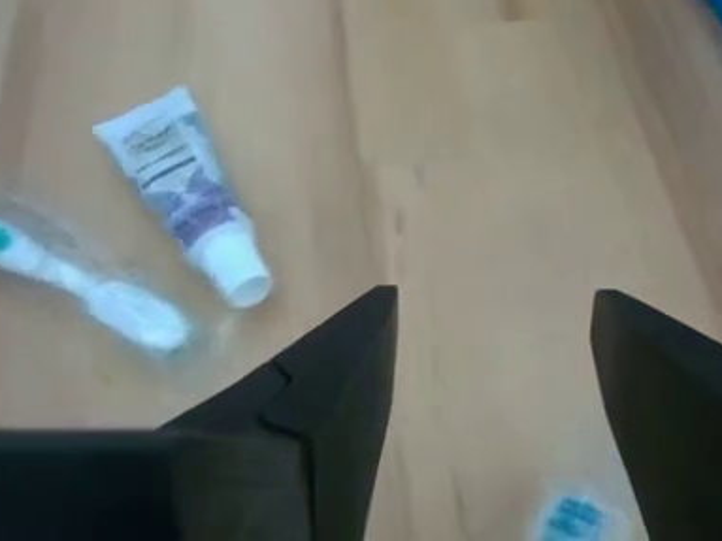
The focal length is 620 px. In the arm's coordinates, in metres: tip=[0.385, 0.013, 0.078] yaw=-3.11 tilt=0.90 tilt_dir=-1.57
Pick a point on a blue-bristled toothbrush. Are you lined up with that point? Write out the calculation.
Blue-bristled toothbrush: at (142, 317)
Spot straight below the gripper: (475, 420)
Offset right in the image: about -0.099 m
Offset up in the image: about 0.024 m
Image right, in the arm's axes = (cos(yaw), sin(yaw)) = (cos(-3.11), sin(-3.11)) = (-1.000, -0.032)
Image up, in the arm's axes = (-sin(yaw), cos(yaw)) = (0.032, -1.000)
Move = offset right * image right + offset up * image up = -0.099 * (-1.000, -0.032) + 0.024 * (0.032, -1.000) = (0.100, -0.021) m
New position = tip + move = (0.385, 0.013) + (0.100, -0.021) = (0.485, -0.008) m
Distance to move = sqrt(0.100^2 + (-0.021)^2) = 0.102 m
Lined up (within 0.02 m)? 0.102 >= 0.02, so no
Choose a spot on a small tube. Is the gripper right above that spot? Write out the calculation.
Small tube: at (155, 138)
Spot straight below the gripper: (475, 420)
Offset right in the image: about -0.116 m
Offset up in the image: about 0.097 m
Image right, in the arm's axes = (cos(yaw), sin(yaw)) = (cos(-3.11), sin(-3.11)) = (-1.000, -0.032)
Image up, in the arm's axes = (-sin(yaw), cos(yaw)) = (0.032, -1.000)
Move = offset right * image right + offset up * image up = -0.116 * (-1.000, -0.032) + 0.097 * (0.032, -1.000) = (0.119, -0.093) m
New position = tip + move = (0.385, 0.013) + (0.119, -0.093) = (0.504, -0.080) m
Distance to move = sqrt(0.119^2 + (-0.093)^2) = 0.151 m
Lined up (within 0.02 m)? 0.151 >= 0.02, so no
